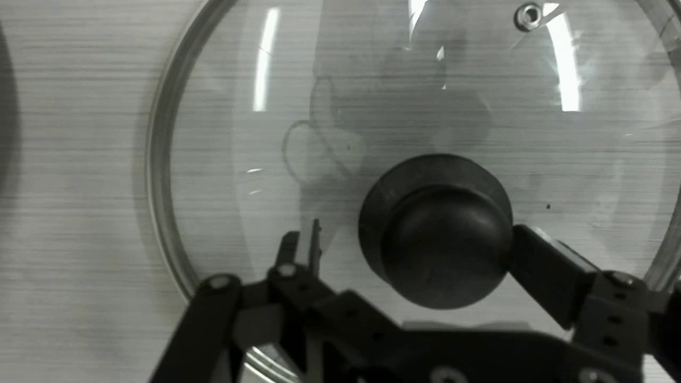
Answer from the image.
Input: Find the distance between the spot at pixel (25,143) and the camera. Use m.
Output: I'd estimate 0.194 m.
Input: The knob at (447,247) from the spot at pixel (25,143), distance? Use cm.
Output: It comes to 20.7 cm.
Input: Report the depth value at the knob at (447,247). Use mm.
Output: That's 145 mm.
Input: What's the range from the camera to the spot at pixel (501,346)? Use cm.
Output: The spot at pixel (501,346) sits about 9.2 cm away.
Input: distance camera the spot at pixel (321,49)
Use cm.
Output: Roughly 17.5 cm from the viewpoint.
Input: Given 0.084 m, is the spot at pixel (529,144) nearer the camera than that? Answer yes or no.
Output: no
